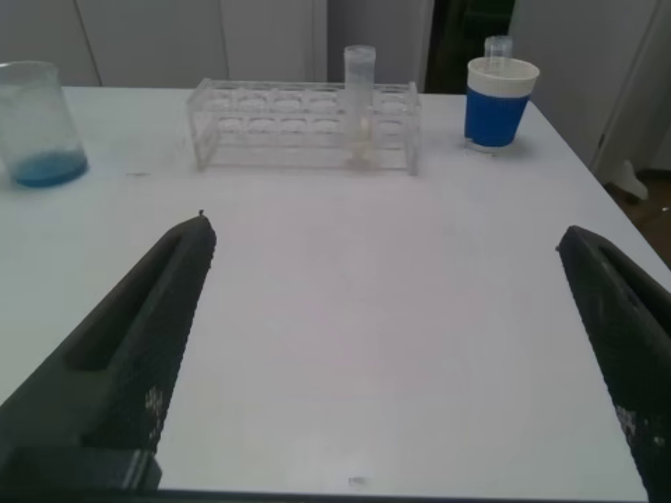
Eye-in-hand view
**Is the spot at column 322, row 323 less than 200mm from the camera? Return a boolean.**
false

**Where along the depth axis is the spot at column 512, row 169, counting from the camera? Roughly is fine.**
500mm

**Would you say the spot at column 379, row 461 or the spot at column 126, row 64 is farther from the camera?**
the spot at column 126, row 64

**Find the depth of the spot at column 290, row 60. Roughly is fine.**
1155mm

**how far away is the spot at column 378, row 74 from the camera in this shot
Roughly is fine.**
1271mm

